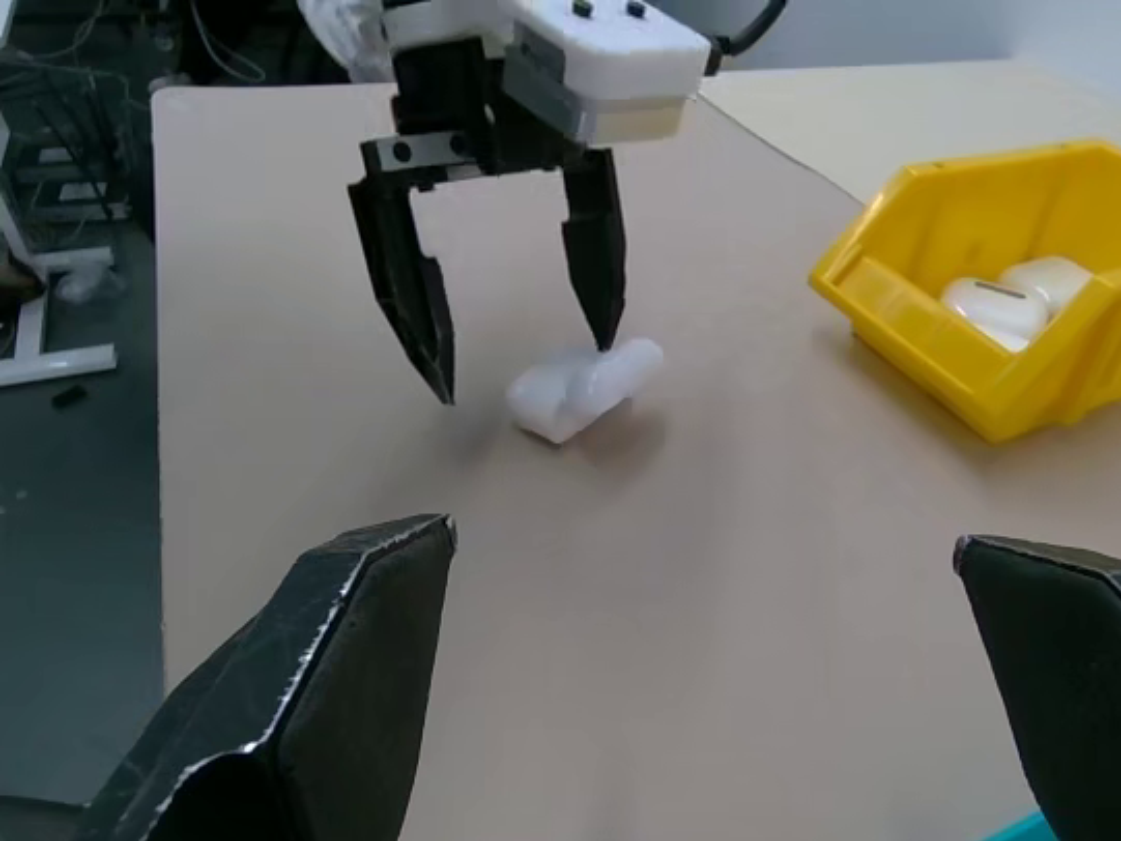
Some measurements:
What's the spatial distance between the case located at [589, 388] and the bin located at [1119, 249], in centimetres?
28.3 cm
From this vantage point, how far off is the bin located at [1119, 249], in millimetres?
393 mm
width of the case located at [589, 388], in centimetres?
2.6 cm
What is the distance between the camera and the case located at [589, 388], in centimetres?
29.1 cm
